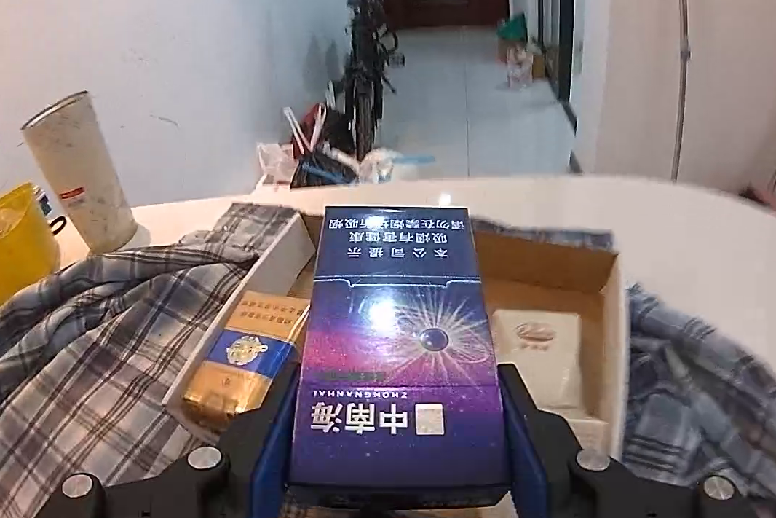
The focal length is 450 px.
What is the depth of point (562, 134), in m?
2.016
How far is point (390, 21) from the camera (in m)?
3.598
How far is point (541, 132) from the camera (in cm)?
204.4
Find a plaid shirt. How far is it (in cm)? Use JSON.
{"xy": [60, 381], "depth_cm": 27.7}
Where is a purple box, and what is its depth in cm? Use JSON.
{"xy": [400, 414], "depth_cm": 9.7}
